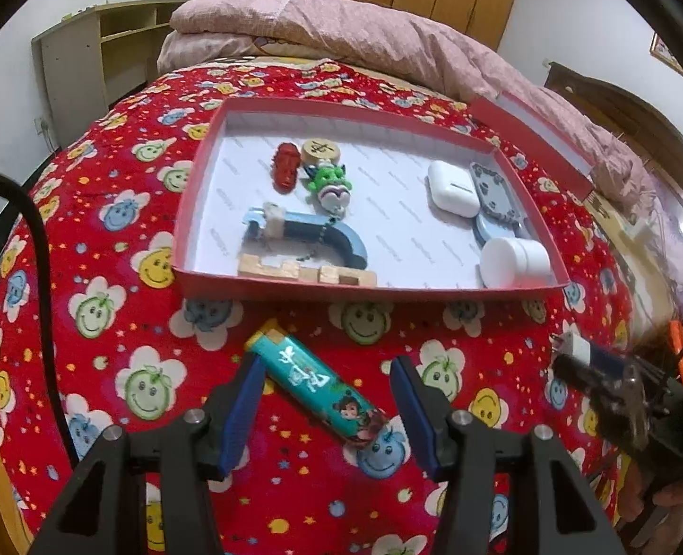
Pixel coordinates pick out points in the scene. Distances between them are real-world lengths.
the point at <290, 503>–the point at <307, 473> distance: 0.02 meters
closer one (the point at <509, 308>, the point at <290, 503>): The point at <290, 503>
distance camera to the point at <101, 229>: 0.15 meters
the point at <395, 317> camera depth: 0.17 meters
